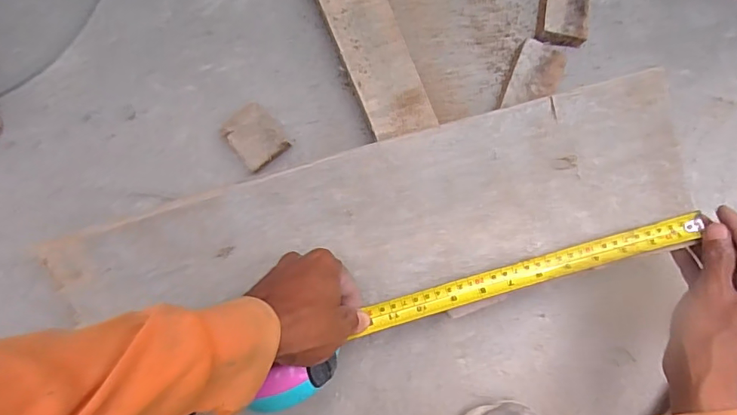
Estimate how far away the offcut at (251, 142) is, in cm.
44.0
